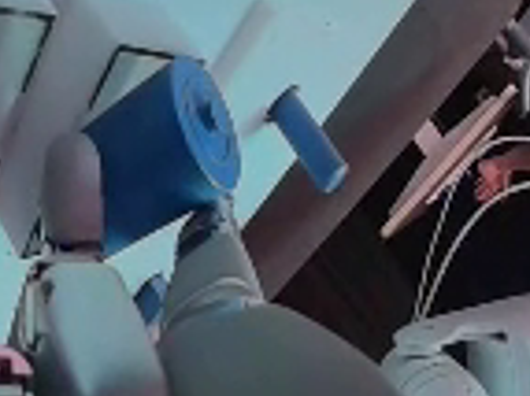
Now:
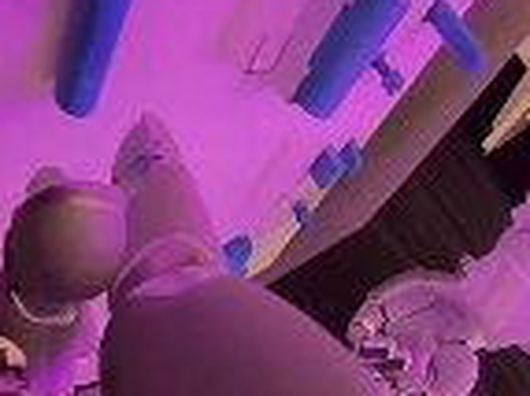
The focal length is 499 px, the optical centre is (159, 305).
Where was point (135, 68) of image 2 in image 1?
out of view
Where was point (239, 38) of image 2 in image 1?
out of view
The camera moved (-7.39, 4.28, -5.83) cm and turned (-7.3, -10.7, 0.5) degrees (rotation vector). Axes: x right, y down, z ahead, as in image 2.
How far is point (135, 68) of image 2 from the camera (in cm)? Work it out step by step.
Match in image 1: out of view, so can't triangulate
Depth by eye ≈ 16.7 cm
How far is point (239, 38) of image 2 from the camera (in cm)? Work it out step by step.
Match in image 1: out of view, so can't triangulate
Depth by eye ≈ 18.7 cm
